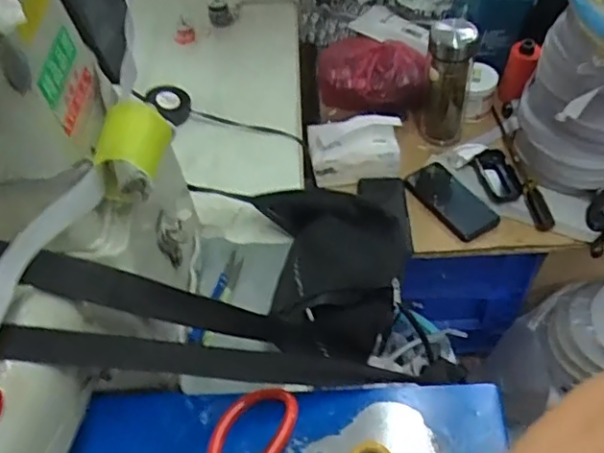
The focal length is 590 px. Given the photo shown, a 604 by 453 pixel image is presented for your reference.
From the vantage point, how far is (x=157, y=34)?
0.838 meters

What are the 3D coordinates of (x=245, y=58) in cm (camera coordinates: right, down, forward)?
(-7.7, -23.2, 81.6)

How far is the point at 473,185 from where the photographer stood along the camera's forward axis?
0.980 m

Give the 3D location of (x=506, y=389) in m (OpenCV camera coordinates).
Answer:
(0.408, 0.325, 1.147)

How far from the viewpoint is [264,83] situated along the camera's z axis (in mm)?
805

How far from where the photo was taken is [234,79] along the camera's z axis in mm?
800

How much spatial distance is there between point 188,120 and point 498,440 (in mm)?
492

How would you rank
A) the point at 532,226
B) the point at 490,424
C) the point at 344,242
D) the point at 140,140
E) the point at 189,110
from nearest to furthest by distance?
the point at 140,140
the point at 490,424
the point at 344,242
the point at 189,110
the point at 532,226

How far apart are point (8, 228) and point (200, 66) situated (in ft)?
1.747

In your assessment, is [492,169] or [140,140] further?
[492,169]

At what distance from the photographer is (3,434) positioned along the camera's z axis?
0.326 m

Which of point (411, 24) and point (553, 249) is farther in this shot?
point (411, 24)

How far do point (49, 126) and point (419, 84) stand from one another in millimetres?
792

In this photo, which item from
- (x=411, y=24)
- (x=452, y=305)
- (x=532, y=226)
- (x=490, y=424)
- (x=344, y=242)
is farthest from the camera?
(x=411, y=24)

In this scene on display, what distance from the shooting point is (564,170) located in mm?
951

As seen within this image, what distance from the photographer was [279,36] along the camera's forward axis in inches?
31.82

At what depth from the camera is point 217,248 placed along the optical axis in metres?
0.589

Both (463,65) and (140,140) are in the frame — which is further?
(463,65)

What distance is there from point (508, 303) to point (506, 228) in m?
0.257

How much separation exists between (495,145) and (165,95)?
1.912 ft

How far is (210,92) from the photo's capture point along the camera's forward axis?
795mm

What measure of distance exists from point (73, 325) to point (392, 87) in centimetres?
81.6

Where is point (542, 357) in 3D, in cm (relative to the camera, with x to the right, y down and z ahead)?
(46.3, 25.3, 110.4)
